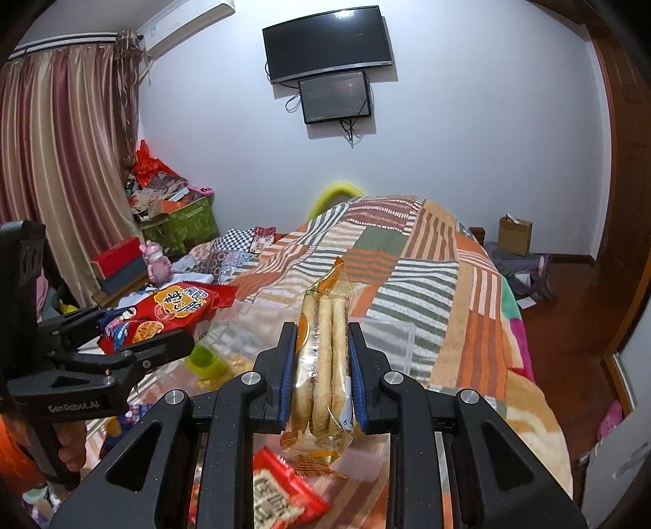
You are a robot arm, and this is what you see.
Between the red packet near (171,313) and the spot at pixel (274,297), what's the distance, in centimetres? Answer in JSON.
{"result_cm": 26}

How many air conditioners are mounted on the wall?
There is one air conditioner on the wall.

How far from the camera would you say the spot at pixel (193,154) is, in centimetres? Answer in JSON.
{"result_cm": 162}

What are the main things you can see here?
You can see a bed with a patterned cover, a clear packet of long golden-brown food, red snack packets, a clear plastic container, striped curtains, a wall-mounted television, an air conditioner, a pink toy and a small cardboard box.

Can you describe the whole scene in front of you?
You are in a bedroom with a patchwork-patterned bed, striped curtains and a pale wall with a television mounted on it. Your black gripper is holding a clear packet of long, golden-brown food over the bed. Red snack packets and a clear plastic container are nearby, and more belongings are piled up by the curtains.

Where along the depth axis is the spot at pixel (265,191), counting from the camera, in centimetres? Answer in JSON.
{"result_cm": 165}

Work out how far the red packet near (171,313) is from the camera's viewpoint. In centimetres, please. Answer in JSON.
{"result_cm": 16}

